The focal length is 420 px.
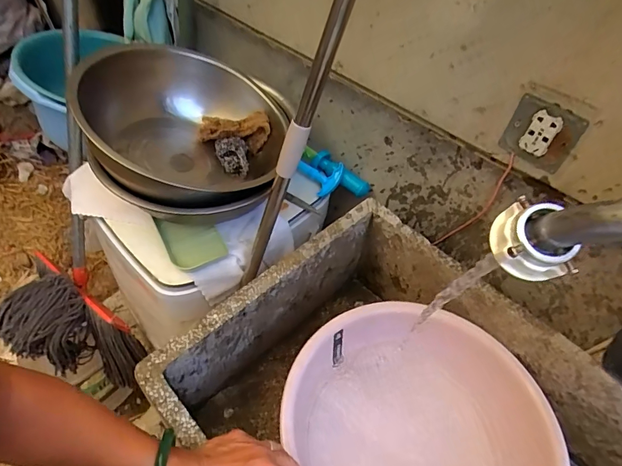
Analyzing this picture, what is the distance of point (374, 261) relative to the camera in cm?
82.2

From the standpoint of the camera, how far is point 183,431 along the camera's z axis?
1.571 ft

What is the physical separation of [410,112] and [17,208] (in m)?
1.57

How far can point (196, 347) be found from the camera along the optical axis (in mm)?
556

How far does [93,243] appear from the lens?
1.19 meters

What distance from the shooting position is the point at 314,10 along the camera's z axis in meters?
0.78

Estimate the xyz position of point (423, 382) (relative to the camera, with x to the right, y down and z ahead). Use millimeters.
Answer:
(184, 244, 701)

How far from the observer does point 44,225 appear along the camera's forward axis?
1.55 m

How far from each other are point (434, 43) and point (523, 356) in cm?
47.8

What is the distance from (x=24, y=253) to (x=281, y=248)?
1.20 metres

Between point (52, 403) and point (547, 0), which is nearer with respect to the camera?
point (52, 403)

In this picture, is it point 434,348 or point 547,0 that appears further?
point 434,348

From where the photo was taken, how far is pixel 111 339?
38.78 inches

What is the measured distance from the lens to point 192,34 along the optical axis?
1.00m

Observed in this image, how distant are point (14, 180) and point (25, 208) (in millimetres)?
189

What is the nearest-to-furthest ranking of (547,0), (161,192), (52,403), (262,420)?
(52,403) → (547,0) → (161,192) → (262,420)

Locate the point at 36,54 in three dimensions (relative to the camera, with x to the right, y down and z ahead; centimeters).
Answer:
(-62.3, -40.6, 92.1)

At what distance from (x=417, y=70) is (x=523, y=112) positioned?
0.563 feet

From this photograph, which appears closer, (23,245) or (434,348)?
(434,348)

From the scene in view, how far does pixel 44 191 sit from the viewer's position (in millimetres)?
1649

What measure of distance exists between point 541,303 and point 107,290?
1.32m

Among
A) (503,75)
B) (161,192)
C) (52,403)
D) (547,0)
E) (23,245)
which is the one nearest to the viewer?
(52,403)

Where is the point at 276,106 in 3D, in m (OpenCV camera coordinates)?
(-0.067, -0.243, 0.803)
